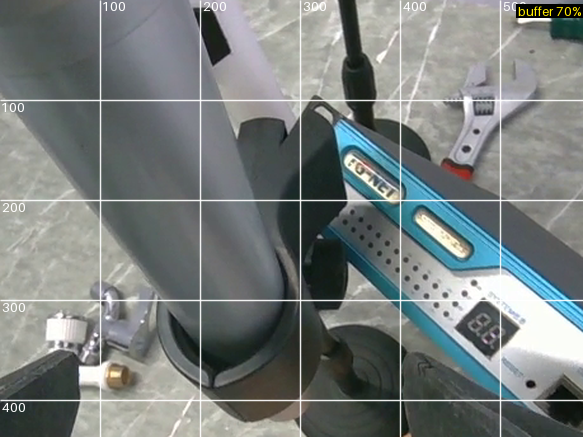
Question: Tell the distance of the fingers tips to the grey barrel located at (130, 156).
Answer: ~6.9 centimeters

